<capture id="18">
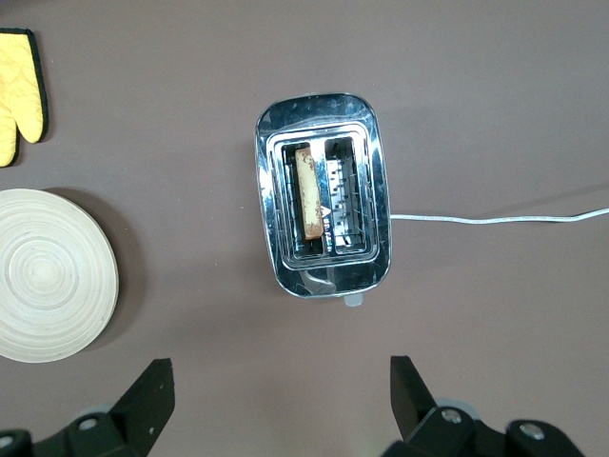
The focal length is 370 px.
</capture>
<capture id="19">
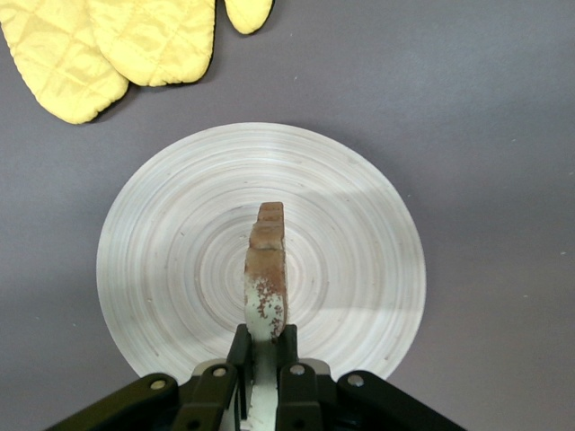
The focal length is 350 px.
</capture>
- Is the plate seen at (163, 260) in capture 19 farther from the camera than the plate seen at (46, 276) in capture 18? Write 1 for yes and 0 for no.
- 0
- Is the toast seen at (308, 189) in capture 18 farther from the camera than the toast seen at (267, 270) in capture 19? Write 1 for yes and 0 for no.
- 1
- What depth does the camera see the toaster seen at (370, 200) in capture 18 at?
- 0.454 m
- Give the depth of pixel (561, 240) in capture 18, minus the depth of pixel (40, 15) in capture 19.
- 0.327 m
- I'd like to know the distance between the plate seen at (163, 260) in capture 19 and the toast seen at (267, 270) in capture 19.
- 0.219 m
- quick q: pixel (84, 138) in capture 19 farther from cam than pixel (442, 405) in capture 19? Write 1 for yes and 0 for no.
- 0
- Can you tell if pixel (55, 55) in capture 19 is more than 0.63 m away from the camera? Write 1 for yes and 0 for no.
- 0
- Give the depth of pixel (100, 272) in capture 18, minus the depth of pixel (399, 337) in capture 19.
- 0.295 m
